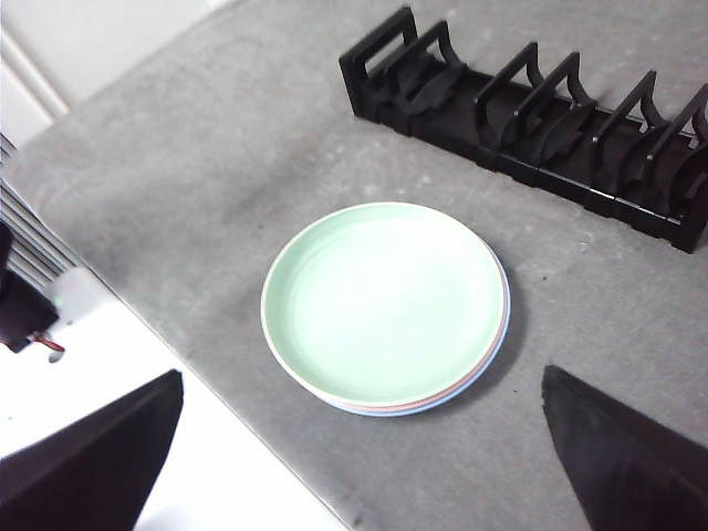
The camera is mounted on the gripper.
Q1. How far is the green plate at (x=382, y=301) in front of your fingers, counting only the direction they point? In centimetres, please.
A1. 29.8

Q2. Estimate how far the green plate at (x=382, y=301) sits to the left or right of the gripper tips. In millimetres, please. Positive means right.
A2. 17

